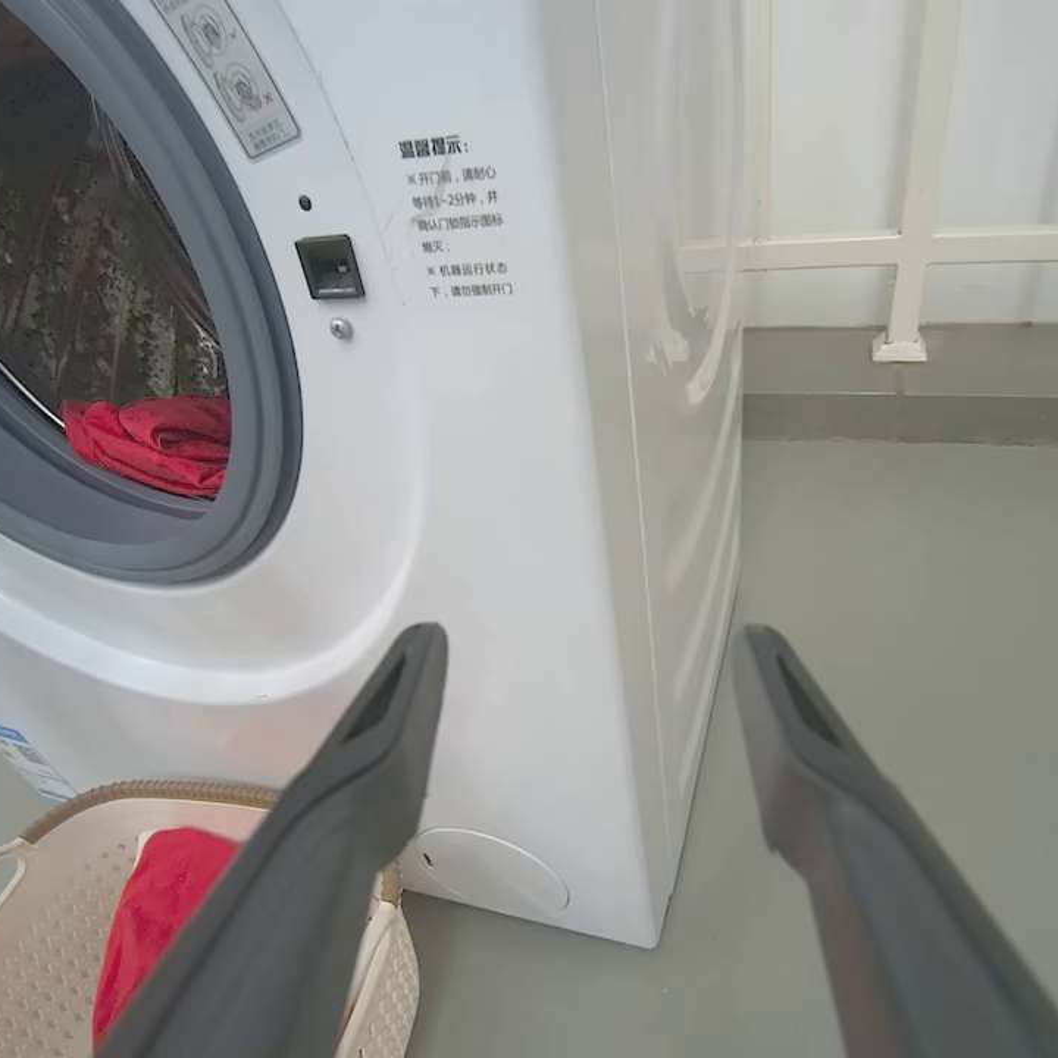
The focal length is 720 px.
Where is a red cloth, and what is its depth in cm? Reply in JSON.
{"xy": [152, 438], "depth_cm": 42.2}
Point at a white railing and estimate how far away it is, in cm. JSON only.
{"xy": [916, 247], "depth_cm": 86.3}
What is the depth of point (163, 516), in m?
0.420
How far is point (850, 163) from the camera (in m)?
0.862
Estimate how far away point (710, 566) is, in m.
0.518
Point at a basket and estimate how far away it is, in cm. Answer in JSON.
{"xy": [2, 1004], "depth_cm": 43.3}
